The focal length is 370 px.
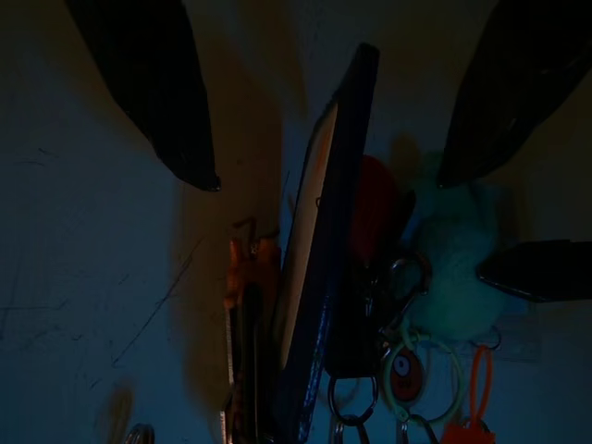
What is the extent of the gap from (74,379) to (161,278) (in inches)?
1.65

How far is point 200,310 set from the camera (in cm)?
14.0

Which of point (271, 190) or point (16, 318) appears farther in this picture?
point (271, 190)

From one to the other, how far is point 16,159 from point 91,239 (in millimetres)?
36

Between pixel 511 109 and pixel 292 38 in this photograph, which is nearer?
pixel 511 109

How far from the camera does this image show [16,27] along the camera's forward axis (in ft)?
0.43

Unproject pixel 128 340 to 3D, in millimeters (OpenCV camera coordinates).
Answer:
(-59, 40, 128)

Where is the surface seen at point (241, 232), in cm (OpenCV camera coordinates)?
(-2.3, 0.2, 15.3)

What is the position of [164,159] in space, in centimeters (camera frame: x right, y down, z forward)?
(-3.4, -1.7, 9.4)

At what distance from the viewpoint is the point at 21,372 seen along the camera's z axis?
0.11 m

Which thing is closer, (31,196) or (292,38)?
(31,196)

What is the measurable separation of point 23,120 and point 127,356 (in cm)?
9.0

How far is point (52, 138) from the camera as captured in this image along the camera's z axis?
129 millimetres

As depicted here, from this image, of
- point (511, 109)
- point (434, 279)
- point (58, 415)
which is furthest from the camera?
point (434, 279)

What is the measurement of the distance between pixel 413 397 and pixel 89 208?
0.530 feet

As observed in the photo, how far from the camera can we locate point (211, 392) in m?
0.14

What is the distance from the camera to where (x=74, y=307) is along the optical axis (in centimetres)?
12.3

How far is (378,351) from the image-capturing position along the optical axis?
152mm

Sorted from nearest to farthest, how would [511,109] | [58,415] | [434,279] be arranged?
[511,109]
[58,415]
[434,279]

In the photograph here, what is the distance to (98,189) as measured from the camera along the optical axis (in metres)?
0.13

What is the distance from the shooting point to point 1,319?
0.11m

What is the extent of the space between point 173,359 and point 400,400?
104mm

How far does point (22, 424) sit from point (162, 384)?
0.04 meters
